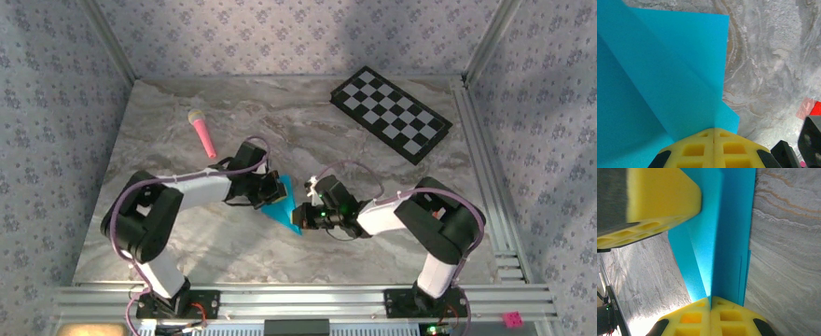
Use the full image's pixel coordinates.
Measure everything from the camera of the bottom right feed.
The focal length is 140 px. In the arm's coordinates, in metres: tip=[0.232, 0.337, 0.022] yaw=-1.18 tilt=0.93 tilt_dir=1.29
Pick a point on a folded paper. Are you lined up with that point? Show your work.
Folded paper: pixel (731, 234)
Spot straight below the gripper: (717, 302)
Error right in the image ≈ 0.021 m
Error up in the image ≈ 0.045 m
Image right, in the arm's axes = (cos(yaw), sin(yaw)) = (cos(-1.18), sin(-1.18)) = (0.381, -0.925)
Image up, in the arm's axes = (-sin(yaw), cos(yaw)) = (0.925, 0.381)
Move = error right × image right + error up × image up = 0.021 × (0.381, -0.925) + 0.045 × (0.925, 0.381) = (0.050, -0.002) m
Goal = tip + move = (0.232, 0.337) + (0.050, -0.002) = (0.282, 0.335) m
Distance to move = √(0.050² + (-0.002)²) = 0.050 m
Lined up (within 0.02 m)? 0.050 ≥ 0.02, so no
